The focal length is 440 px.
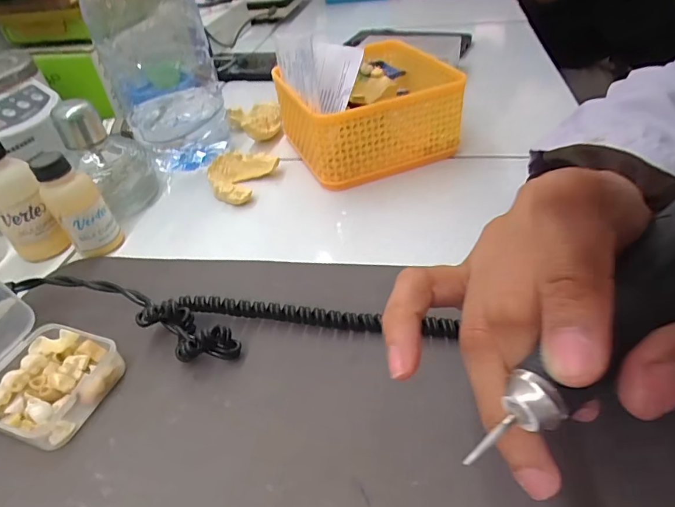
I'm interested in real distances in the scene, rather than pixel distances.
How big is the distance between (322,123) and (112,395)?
21.5 cm

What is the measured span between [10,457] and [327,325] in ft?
0.525

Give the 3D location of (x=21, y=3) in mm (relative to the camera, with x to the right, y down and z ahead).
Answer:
(-297, -236, 423)

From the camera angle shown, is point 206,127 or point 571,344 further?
point 206,127

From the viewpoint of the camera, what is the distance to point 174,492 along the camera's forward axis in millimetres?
187

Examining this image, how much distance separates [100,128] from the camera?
33.9 cm

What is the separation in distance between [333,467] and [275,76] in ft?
1.080

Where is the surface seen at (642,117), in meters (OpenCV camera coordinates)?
(0.188, -0.084, 0.270)

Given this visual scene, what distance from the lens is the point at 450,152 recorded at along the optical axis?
1.219 ft

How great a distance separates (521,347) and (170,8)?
370 millimetres

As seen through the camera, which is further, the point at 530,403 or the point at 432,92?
the point at 432,92

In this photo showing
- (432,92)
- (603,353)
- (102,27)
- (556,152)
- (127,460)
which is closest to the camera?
(603,353)

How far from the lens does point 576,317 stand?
0.101 metres

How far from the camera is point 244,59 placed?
596mm

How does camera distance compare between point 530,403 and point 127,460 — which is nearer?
point 530,403

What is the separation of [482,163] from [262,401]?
0.261 metres

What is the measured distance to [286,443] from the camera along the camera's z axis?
19.7 cm

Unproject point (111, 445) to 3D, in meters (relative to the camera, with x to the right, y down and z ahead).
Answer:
(-0.104, 0.088, 0.206)

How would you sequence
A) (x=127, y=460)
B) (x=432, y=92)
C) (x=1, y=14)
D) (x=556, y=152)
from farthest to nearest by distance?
(x=1, y=14) → (x=432, y=92) → (x=556, y=152) → (x=127, y=460)

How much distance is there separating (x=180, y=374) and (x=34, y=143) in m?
0.241

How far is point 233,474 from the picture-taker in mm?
190

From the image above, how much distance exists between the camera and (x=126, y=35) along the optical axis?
38.4cm

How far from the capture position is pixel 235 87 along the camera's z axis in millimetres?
578
